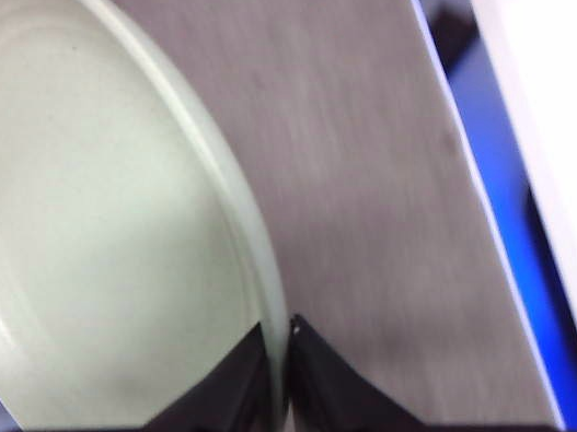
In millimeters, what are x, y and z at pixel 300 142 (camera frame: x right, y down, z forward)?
(9, -56, 378)

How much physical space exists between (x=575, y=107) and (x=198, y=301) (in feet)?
0.88

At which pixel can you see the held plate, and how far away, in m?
(89, 243), 0.161 m

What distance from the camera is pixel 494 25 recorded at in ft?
1.08

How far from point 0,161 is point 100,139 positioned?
0.05 meters

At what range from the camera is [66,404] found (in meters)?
0.18

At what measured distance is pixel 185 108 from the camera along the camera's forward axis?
0.10 meters

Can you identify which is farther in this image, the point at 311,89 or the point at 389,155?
the point at 311,89

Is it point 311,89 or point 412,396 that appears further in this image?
point 311,89

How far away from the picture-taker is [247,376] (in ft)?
0.31

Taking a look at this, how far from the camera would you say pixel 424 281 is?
0.33 m

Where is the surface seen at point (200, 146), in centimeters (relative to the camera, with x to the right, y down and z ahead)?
(-1.7, -1.4, 9.7)

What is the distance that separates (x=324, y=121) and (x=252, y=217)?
0.913ft

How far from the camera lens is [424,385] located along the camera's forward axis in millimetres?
319

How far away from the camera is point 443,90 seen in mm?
333

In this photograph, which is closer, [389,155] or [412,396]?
[412,396]

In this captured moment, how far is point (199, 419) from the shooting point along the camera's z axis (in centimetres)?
8.0

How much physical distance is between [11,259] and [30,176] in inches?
1.65
